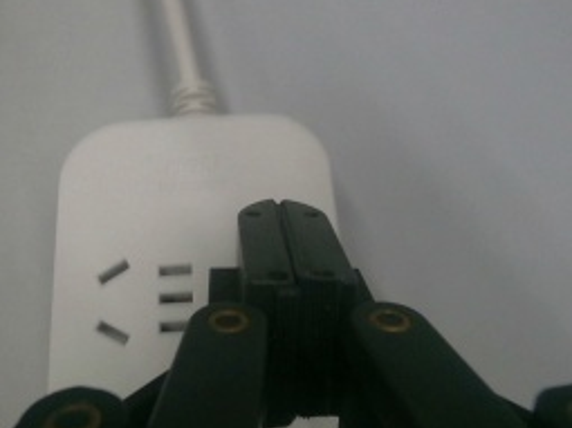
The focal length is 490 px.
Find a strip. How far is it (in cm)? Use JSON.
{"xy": [187, 189], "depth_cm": 12.0}
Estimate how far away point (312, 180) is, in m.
0.12
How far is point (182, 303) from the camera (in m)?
0.11
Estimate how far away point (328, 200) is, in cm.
11.9
